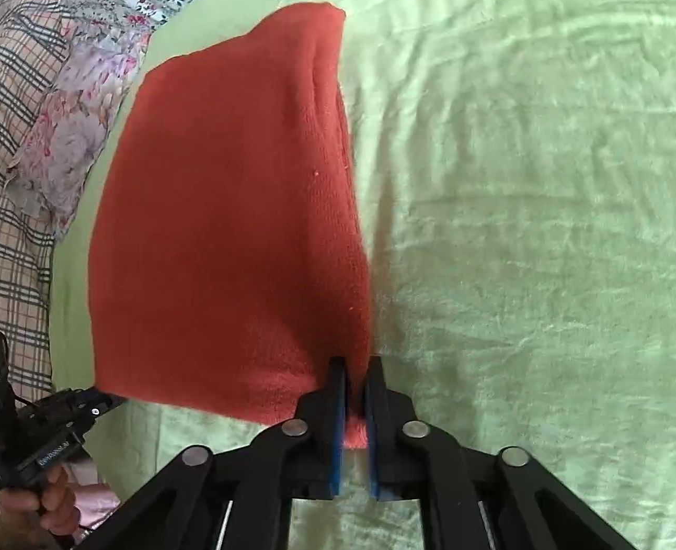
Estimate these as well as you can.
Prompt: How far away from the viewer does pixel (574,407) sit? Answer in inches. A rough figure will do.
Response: 3

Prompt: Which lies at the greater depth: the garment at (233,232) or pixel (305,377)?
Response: garment at (233,232)

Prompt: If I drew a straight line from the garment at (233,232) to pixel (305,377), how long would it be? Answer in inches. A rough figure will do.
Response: 3

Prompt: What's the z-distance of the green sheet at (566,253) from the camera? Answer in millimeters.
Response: 95

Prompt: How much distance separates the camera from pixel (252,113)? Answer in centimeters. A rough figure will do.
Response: 17

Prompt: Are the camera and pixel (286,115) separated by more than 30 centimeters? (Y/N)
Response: N.

